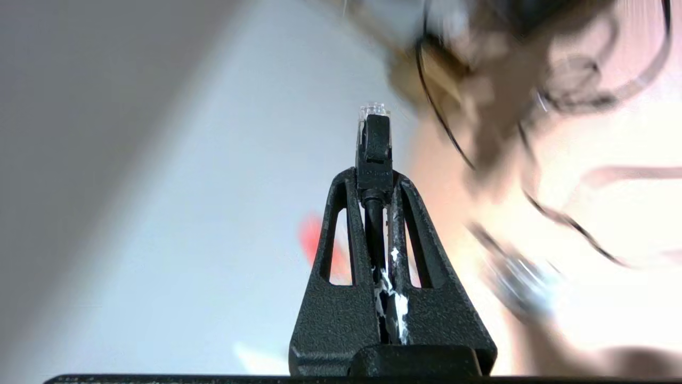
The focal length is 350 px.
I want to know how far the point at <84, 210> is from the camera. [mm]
392 mm.

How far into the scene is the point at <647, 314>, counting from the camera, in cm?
29.1 cm.

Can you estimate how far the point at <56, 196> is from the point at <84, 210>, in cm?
3.1 cm.

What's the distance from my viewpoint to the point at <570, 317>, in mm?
340 mm.

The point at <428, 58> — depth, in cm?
59.9 cm.

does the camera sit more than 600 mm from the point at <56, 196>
No.

